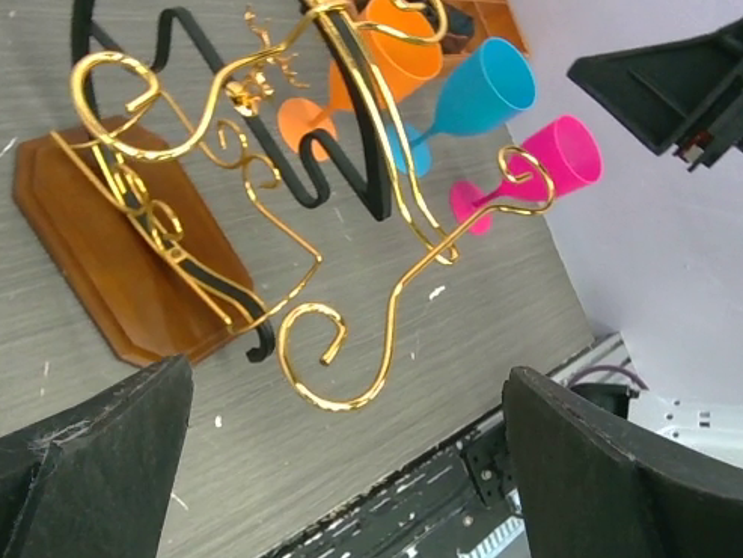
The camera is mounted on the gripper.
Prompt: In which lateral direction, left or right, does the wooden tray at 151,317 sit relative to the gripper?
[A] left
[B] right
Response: A

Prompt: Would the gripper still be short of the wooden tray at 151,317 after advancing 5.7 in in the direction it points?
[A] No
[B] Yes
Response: B

